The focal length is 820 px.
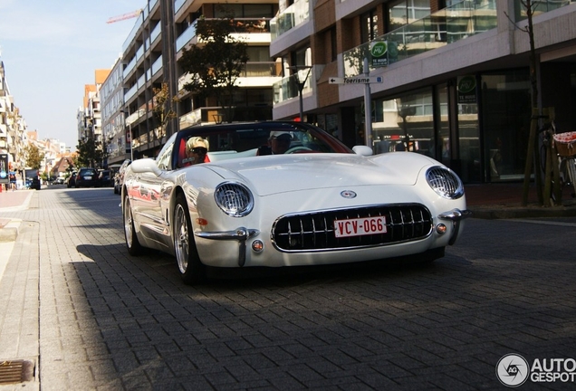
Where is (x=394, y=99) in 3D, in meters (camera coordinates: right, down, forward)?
(3.70, -3.35, 28.47)

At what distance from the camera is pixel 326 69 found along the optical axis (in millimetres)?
33531

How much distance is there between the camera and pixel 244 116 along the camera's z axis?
54781 mm

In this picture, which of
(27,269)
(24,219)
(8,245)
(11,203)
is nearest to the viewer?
(27,269)

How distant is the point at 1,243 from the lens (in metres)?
12.0

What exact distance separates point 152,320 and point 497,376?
7.91ft

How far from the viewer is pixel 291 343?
4129 millimetres

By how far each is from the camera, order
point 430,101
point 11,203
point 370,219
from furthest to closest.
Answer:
point 11,203 → point 430,101 → point 370,219

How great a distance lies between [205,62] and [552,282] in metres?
34.1

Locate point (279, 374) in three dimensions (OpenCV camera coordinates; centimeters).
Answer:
(-4, 77, 355)

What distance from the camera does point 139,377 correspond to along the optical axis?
3.65 metres

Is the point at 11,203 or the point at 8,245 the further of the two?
the point at 11,203

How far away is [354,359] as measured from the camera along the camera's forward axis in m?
3.71

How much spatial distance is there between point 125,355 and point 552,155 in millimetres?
9463

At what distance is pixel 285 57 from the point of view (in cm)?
3950

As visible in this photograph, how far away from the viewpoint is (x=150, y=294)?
6.11 m

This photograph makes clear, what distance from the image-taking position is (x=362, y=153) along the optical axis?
722 centimetres

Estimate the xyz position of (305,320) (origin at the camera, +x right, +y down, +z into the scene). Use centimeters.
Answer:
(10, 71, 466)

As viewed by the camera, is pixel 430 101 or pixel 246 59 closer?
pixel 430 101

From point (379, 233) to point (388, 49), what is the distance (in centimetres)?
2090

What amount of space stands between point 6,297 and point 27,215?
617 inches

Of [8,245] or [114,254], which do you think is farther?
[8,245]

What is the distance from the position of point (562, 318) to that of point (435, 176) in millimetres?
2088
